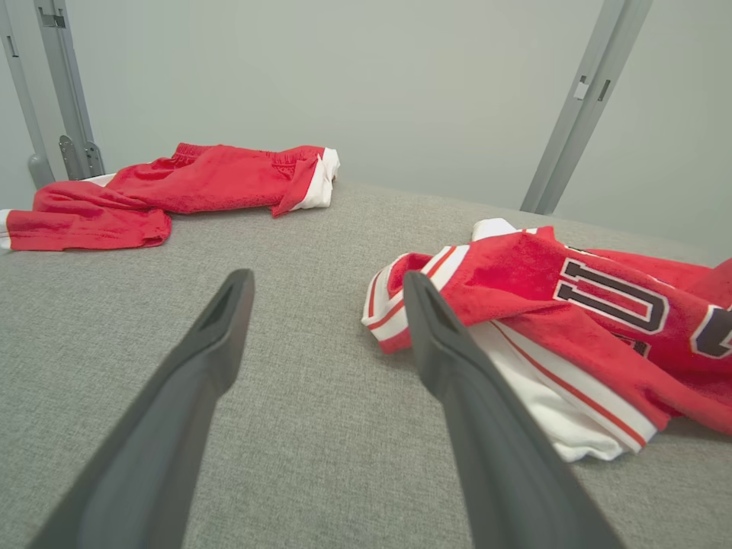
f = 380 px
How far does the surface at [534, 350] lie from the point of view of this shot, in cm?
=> Approximately 21.0 cm.
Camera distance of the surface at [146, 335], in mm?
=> Approximately 222 mm.
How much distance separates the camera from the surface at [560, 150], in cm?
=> Approximately 72.7 cm.
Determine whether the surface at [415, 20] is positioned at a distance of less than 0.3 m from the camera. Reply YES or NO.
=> NO.
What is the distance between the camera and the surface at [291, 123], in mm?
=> Approximately 721 mm.
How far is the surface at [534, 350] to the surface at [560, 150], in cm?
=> Approximately 64.3 cm.
